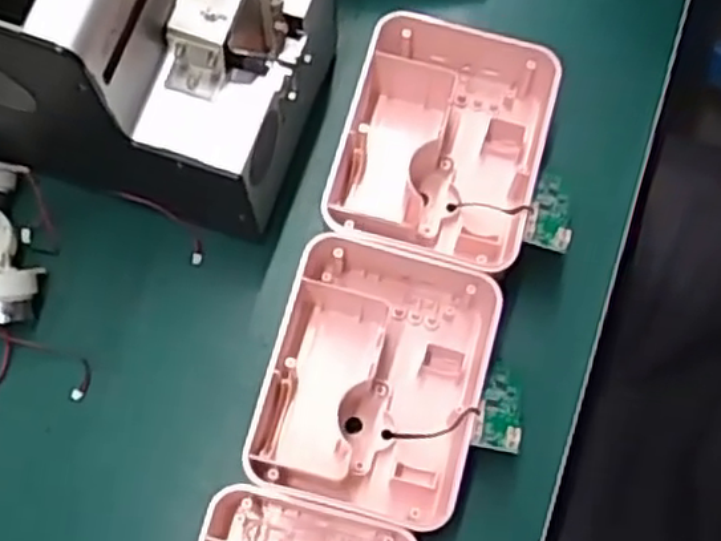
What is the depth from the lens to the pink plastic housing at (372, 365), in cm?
41.6
